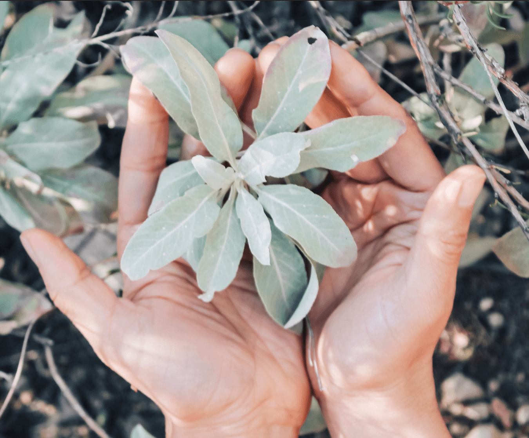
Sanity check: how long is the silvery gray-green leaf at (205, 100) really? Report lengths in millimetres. around 65 millimeters
